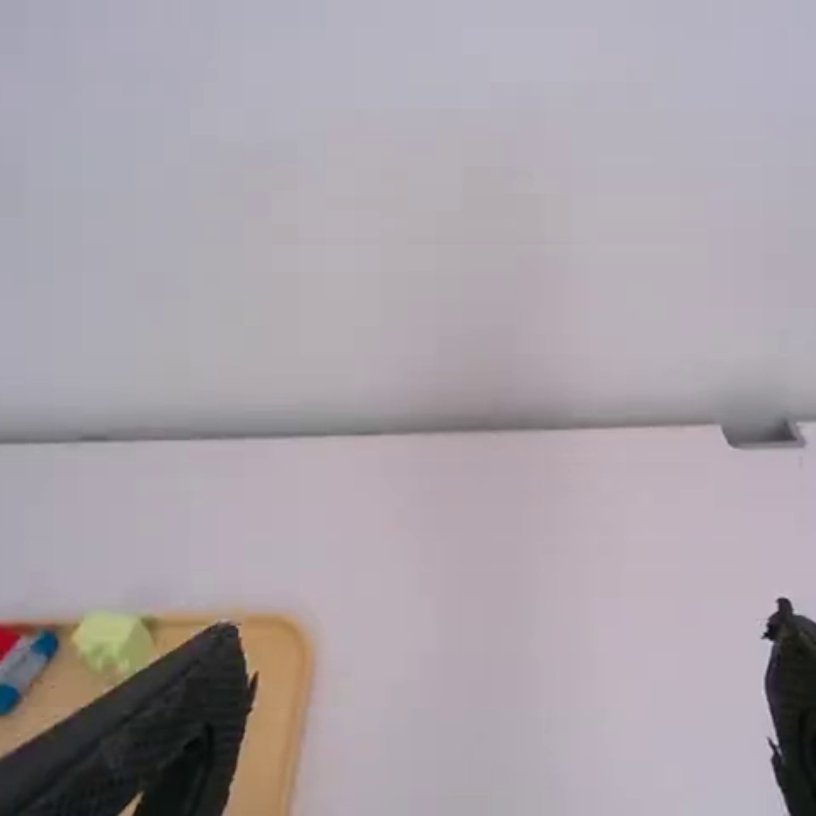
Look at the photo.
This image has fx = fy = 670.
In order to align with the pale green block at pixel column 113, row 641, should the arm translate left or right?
Left.
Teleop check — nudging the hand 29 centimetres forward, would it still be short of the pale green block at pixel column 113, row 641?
No.
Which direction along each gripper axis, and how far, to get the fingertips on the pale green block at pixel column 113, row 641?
Left by 22.6 centimetres, down by 21.2 centimetres, forward by 21.2 centimetres.
